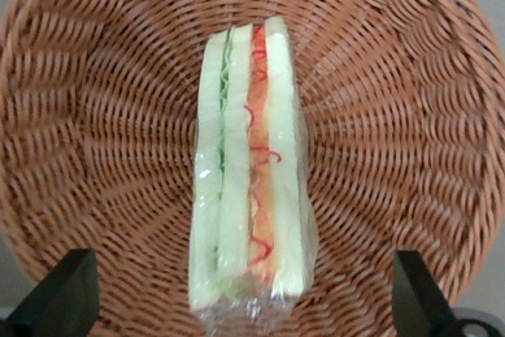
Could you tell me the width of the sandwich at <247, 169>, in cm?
5.2

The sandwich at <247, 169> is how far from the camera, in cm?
23.0

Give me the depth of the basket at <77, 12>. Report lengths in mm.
284

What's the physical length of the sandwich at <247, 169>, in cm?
15.1

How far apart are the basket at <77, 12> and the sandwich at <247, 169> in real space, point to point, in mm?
140

